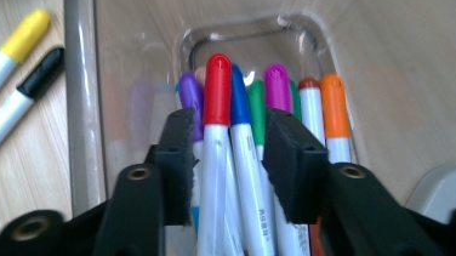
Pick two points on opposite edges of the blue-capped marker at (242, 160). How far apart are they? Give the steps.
Actual size: about 1.3 cm
Edge pixels: (234, 162), (256, 158)
Apparent size = sqrt((256 - 234)^2 + (162 - 158)^2) = 22 px
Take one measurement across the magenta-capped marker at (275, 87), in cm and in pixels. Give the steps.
Actual size: about 1.6 cm
Edge pixels: (265, 88), (289, 87)
Apparent size = sqrt((289 - 265)^2 + (88 - 87)^2) = 24 px
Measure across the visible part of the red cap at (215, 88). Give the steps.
Actual size: about 1.5 cm
Edge pixels: (205, 88), (229, 90)
Apparent size = sqrt((229 - 205)^2 + (90 - 88)^2) = 24 px
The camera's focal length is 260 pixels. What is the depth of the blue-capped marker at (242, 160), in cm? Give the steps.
Distance = focal length * actual size / apparent size = 260 * 1.3 / 22 = 15.4 cm
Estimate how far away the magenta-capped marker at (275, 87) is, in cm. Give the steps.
Distance = focal length * actual size / apparent size = 260 * 1.6 / 24 = 17.3 cm
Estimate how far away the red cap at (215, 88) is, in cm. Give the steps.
Distance = focal length * actual size / apparent size = 260 * 1.5 / 24 = 16.2 cm
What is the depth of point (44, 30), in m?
0.22
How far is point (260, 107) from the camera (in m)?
0.18
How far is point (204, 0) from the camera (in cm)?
22.3
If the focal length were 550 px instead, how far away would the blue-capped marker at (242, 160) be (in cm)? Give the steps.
Distance = focal length * actual size / apparent size = 550 * 1.3 / 22 = 32.5 cm
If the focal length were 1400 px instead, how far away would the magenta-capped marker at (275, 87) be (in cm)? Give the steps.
Distance = focal length * actual size / apparent size = 1400 * 1.6 / 24 = 93.3 cm
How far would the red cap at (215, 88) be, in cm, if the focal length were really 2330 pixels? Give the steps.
Distance = focal length * actual size / apparent size = 2330 * 1.5 / 24 = 145.6 cm
